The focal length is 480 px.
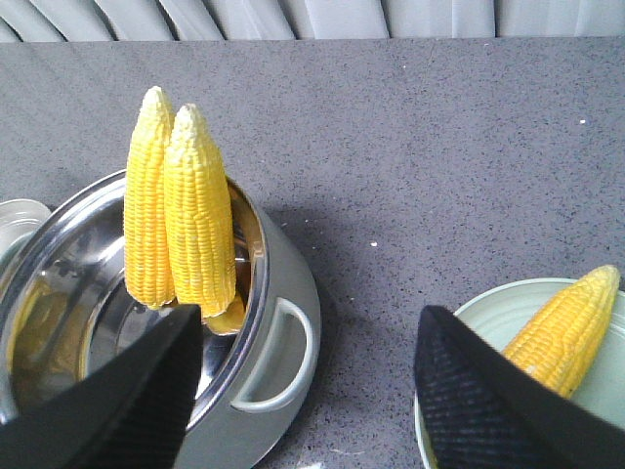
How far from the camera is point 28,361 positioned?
0.379 metres

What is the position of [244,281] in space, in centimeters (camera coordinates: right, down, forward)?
(-5.5, 5.1, 40.3)

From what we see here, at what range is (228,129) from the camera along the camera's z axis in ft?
2.016

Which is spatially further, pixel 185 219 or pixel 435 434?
pixel 185 219

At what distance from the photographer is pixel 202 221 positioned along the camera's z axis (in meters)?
0.330

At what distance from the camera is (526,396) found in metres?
0.078

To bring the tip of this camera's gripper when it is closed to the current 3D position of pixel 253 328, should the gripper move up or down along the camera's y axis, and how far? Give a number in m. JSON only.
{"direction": "down", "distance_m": 0.037}

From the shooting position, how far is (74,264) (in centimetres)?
42.6

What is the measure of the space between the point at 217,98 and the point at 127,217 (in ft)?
1.062

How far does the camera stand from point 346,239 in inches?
18.81

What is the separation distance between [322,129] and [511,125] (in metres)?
0.202

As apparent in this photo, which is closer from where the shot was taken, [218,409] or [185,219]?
[218,409]

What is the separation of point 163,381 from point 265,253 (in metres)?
0.237

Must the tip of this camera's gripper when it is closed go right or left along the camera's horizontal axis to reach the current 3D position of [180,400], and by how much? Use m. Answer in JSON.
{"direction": "left", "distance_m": 0.027}

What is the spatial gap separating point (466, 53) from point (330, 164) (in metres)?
0.207

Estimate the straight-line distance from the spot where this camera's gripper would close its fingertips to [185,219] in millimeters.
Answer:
228

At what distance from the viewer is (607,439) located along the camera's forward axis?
66 millimetres

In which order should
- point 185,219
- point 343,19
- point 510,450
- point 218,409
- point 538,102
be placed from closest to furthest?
1. point 510,450
2. point 218,409
3. point 185,219
4. point 538,102
5. point 343,19

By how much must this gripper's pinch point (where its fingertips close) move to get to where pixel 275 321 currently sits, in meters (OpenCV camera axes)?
(-0.022, 0.034, 0.186)

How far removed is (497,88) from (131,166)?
382mm

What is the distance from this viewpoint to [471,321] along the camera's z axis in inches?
14.76

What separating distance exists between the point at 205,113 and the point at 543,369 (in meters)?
0.501

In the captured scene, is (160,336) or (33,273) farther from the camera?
(33,273)

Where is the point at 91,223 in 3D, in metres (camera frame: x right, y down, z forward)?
(-0.191, 0.002, 0.423)

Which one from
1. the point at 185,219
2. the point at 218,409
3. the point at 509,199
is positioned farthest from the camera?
the point at 509,199

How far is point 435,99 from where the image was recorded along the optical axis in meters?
0.539

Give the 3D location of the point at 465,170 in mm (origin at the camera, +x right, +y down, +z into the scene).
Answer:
(152, -49, 478)
